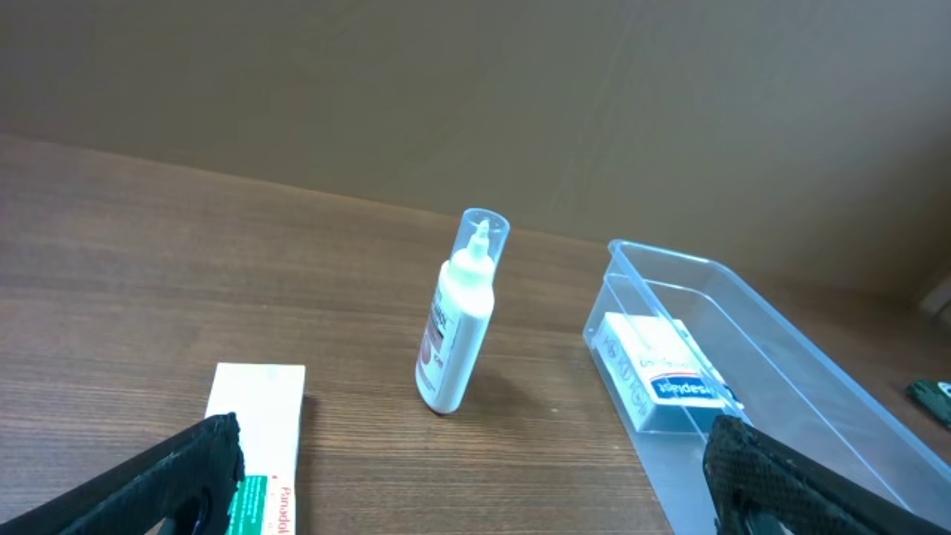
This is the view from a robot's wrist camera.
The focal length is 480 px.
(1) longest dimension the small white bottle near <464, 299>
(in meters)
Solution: Around 0.140 m.
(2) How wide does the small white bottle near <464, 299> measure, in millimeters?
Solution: Around 39 mm.
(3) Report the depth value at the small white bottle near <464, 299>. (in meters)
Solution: Around 0.288 m.
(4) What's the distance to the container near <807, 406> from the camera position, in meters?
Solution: Around 0.354 m.
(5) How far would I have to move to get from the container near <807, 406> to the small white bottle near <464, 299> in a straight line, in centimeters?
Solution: Around 27.4 cm.
